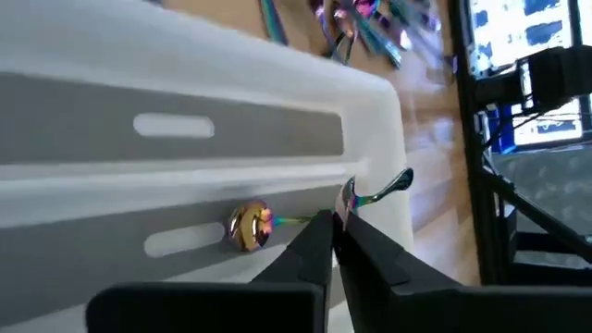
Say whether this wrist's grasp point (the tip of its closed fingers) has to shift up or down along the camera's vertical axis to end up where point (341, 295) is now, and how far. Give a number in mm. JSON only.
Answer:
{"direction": "down", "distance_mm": 87}

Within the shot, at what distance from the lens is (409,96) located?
0.386m

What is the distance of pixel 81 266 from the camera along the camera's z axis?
0.132 m

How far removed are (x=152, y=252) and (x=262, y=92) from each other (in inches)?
4.74

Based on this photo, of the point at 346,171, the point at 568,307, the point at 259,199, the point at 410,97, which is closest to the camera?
the point at 568,307

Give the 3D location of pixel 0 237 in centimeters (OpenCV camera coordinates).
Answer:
(-11.6, 2.6, 11.6)

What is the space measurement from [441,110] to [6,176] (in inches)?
19.60

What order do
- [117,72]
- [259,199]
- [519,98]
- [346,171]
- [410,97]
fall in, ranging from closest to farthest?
[117,72]
[259,199]
[346,171]
[410,97]
[519,98]

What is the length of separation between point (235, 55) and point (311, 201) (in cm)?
12.7

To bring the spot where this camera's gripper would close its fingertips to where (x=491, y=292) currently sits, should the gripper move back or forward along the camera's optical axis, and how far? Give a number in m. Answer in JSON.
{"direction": "back", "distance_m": 0.076}

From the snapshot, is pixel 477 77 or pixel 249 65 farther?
pixel 477 77

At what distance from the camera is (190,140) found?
0.171m

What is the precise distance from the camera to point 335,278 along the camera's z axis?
249mm

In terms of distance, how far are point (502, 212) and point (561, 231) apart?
119 millimetres

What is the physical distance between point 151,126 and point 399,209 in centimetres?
18.9

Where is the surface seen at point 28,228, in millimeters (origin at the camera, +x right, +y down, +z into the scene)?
(-111, 24, 121)

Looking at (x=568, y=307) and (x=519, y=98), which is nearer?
(x=568, y=307)

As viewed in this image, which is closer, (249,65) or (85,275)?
(85,275)

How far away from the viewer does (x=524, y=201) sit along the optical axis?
1.617 feet

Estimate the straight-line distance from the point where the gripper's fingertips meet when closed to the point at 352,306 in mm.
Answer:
39

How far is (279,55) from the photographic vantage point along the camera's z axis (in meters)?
0.167

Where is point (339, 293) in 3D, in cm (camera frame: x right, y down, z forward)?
(3.4, 10.3, 24.8)

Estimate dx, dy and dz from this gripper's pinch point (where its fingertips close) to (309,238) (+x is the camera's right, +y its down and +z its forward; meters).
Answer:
(-0.007, -0.001, -0.032)

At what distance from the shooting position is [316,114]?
24.7 centimetres

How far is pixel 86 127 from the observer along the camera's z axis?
13.8 centimetres

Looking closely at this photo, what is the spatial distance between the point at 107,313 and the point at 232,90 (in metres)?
0.170

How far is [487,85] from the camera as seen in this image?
0.504 metres
